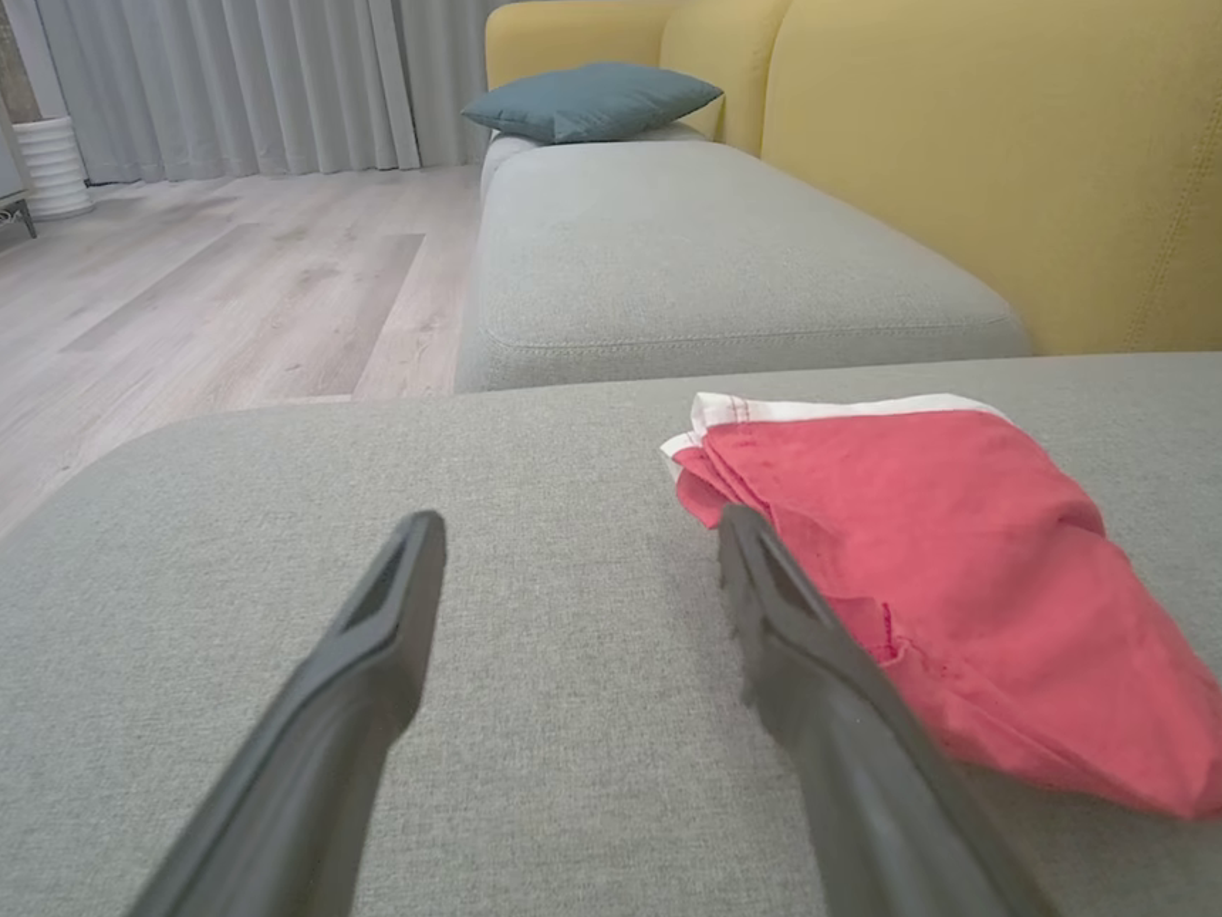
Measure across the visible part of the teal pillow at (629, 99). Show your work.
True span ≈ 65.7 cm
Edge pixels: (463, 111), (721, 93)
Span in the image = √((721 - 463)² + (111 - 93)²) = 259 px
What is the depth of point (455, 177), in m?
3.232
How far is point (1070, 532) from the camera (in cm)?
22.5
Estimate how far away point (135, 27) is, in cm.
310.8
